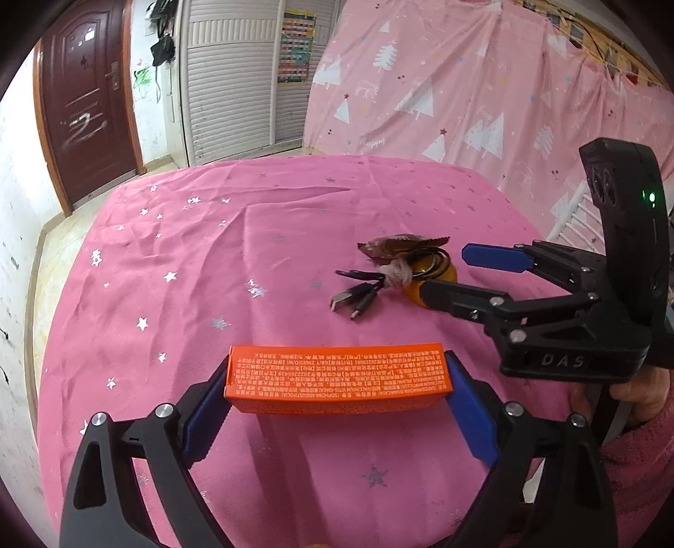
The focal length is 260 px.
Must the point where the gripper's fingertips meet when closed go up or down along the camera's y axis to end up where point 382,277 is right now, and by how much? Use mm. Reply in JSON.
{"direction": "up", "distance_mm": 41}

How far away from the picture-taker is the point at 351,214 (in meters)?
0.23

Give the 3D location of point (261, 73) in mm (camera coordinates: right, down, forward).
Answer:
(-572, -1590, 1367)

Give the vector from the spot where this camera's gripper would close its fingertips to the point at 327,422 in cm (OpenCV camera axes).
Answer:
(-0.5, 3.2, -1.4)

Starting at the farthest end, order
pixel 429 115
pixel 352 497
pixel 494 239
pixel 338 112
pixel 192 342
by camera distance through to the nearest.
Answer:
pixel 338 112 → pixel 429 115 → pixel 494 239 → pixel 192 342 → pixel 352 497

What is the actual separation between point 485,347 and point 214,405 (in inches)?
6.56

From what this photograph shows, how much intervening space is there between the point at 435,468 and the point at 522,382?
0.09 meters

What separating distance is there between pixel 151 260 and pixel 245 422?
0.477ft

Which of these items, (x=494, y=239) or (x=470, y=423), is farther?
(x=494, y=239)

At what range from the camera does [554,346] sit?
0.08 metres

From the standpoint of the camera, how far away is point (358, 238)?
0.692 ft

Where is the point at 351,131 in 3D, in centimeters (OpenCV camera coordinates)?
(7.0, -88.5, 128.3)

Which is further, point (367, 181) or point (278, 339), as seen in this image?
point (367, 181)

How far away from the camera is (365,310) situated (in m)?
0.17

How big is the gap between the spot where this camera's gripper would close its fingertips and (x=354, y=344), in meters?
0.02

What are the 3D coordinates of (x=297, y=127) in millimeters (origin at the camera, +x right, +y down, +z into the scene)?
(-376, -1446, 1996)

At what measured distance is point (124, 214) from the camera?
7.71 inches

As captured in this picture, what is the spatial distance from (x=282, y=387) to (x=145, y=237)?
0.19m

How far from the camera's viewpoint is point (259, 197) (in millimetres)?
232

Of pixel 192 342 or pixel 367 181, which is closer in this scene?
pixel 192 342

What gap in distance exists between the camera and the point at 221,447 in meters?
0.10

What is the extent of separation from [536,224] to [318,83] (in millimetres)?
1446

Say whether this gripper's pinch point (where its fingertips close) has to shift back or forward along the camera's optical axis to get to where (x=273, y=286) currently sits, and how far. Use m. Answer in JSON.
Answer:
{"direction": "forward", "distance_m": 0.036}

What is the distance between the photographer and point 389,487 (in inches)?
3.78

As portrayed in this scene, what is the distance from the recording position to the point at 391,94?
1.03 metres

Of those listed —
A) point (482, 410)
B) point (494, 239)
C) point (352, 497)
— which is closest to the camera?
point (482, 410)

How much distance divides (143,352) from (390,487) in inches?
6.16
